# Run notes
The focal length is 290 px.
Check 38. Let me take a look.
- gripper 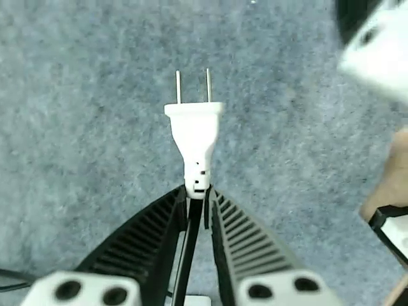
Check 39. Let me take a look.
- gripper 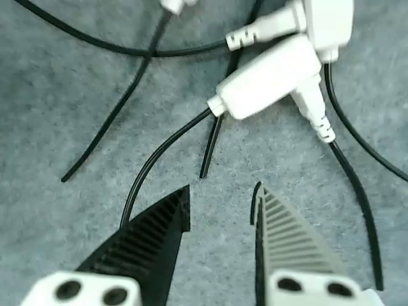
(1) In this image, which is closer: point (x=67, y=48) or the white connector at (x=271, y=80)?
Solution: The white connector at (x=271, y=80).
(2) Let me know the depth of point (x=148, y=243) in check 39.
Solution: 9.4cm.
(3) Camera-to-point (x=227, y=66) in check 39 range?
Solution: 16.5cm.
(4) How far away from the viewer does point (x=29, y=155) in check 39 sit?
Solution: 18.7cm.
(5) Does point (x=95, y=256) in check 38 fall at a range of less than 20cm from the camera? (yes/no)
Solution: Yes.
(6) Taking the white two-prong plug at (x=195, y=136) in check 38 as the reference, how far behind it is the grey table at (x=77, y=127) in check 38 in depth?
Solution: 5.0cm.
